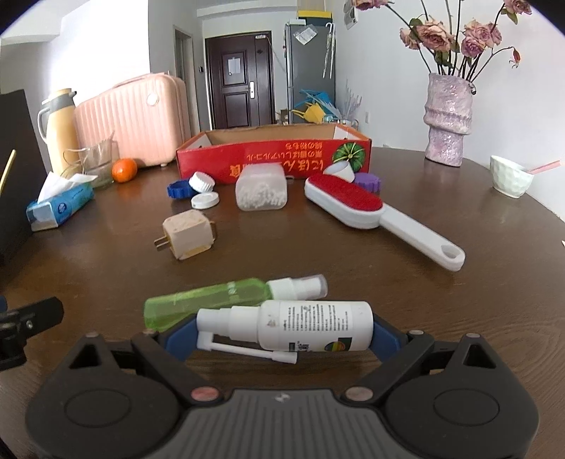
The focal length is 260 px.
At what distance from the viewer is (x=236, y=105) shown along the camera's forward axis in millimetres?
4162

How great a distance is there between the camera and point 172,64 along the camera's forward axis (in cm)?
250.3

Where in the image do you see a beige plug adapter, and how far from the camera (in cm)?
(189, 235), 24.8 cm

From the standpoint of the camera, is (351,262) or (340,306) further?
(351,262)

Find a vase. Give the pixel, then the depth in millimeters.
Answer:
(448, 120), 488 millimeters

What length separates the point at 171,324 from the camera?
159 millimetres

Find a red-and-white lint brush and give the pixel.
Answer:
(353,205)

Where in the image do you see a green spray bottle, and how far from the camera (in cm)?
[212,300], 16.8 cm

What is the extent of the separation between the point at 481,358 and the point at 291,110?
309.1 centimetres

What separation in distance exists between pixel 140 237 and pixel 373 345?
296mm

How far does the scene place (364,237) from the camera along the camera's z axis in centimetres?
27.7

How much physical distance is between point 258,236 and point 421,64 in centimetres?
122.0

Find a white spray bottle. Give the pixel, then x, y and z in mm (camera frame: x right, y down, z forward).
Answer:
(311,325), at (13, 33, 121)

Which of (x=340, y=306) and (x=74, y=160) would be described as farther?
(x=74, y=160)

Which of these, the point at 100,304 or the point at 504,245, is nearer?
the point at 100,304

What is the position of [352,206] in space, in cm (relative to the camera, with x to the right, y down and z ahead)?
(7.6, -5.3, 27.9)

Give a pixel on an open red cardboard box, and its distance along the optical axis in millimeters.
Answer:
(275,159), 408 millimeters

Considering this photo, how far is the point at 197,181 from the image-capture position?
374 mm

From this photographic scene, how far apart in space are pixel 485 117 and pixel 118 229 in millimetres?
987

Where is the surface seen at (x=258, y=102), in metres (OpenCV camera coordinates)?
(-0.445, -2.736, 4.150)

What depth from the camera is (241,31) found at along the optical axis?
3.27 meters

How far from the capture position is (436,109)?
49.7 cm

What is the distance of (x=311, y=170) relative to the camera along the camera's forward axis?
424mm
